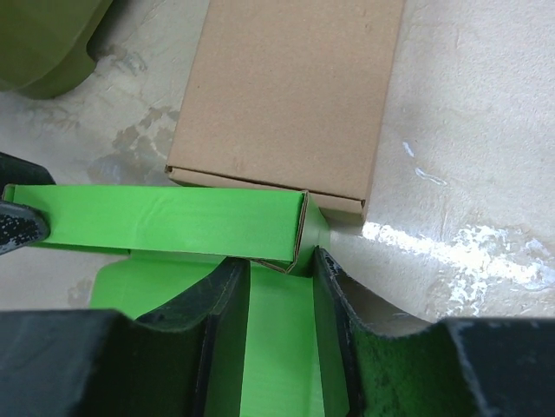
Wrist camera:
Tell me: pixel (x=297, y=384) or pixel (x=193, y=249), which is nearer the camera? pixel (x=193, y=249)
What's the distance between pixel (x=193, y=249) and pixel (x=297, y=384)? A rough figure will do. around 10 cm
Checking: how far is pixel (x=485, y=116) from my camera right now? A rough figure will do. around 18 cm
